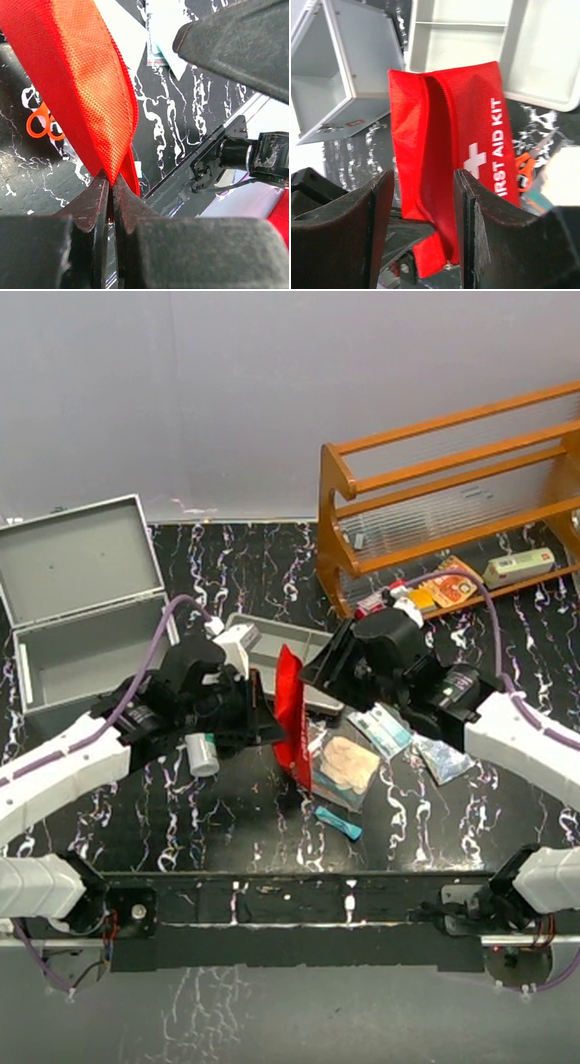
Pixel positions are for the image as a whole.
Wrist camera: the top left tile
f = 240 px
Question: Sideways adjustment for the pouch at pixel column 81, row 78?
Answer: Left by 1.2 centimetres.

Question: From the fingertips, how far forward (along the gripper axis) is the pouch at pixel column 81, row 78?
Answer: 0.6 centimetres.

